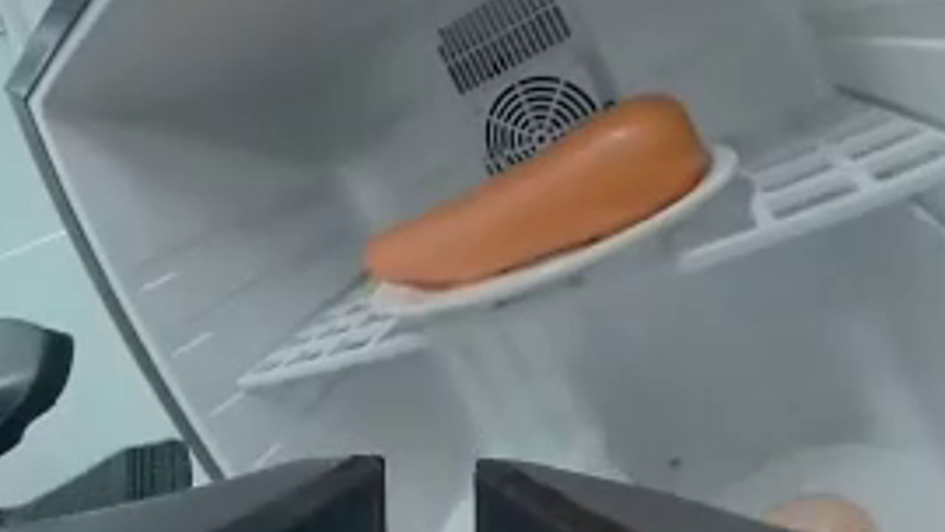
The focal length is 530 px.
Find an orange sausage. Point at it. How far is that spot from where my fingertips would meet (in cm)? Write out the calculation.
Where the fingertips would meet: pixel (396, 459), depth ≈ 10.7 cm
Orange sausage: pixel (537, 201), depth ≈ 19.5 cm
Forward = object depth - fingertip depth = 19.5 - 10.7 = 8.8 cm
Right of the fingertips ≈ 4.7 cm
Down from the fingertips ≈ -5.6 cm
Straight-line distance = √(forward² + right² + down²) = √(8.8² + 4.7² + (-5.6)²) = 11.4 cm
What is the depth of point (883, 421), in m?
0.259
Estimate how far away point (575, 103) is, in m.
0.330
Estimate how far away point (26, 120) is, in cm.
26.0
